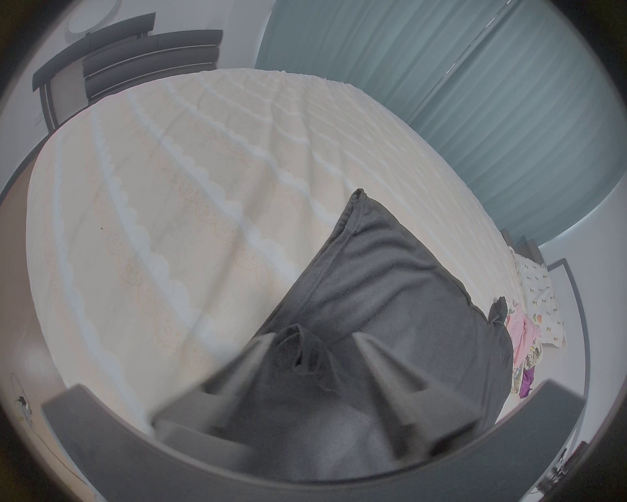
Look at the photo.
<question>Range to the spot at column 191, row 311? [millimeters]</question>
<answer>Approx. 97 mm.</answer>
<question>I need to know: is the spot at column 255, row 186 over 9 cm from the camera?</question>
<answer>Yes.</answer>
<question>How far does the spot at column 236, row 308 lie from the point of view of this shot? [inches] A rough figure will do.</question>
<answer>Approx. 4 in.</answer>
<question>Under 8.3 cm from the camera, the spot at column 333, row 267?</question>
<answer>No.</answer>
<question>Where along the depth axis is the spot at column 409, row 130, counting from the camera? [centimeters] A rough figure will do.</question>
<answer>Approx. 69 cm.</answer>
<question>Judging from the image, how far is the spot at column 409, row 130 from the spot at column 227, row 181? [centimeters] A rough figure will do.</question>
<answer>Approx. 98 cm.</answer>
